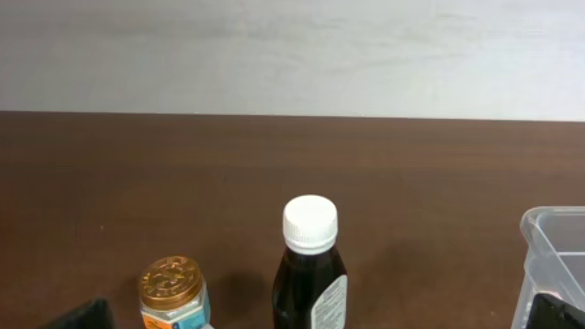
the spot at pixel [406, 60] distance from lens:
578mm.
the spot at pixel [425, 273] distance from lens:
339mm.
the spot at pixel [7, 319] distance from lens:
317mm.
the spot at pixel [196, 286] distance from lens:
271mm.
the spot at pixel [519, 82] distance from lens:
575mm.
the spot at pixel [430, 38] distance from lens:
560mm.
